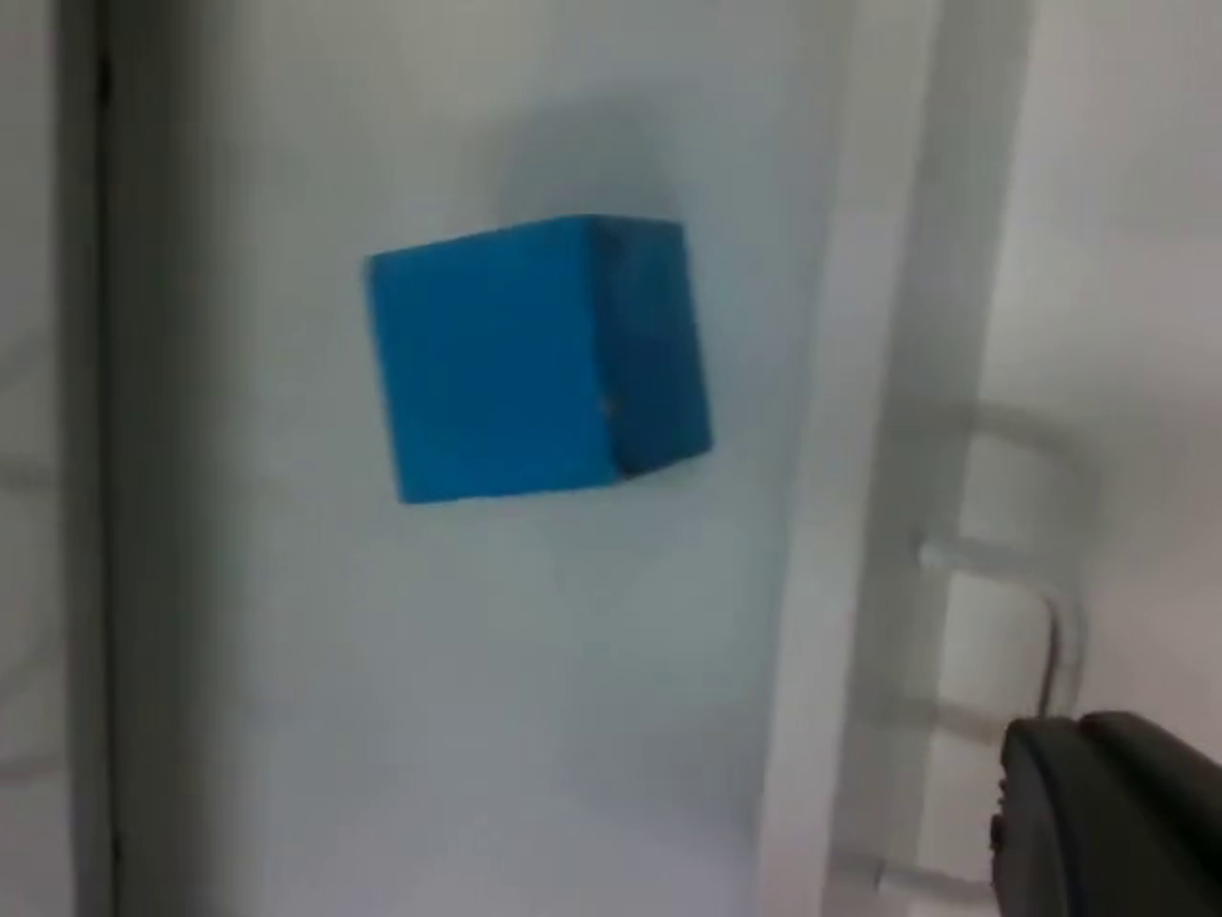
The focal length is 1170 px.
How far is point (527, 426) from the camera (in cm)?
22.5
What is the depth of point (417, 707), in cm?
32.0
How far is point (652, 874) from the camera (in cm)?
27.9
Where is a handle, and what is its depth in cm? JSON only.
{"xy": [1068, 640], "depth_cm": 22.4}
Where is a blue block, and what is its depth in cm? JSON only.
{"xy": [537, 352], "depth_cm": 22.2}
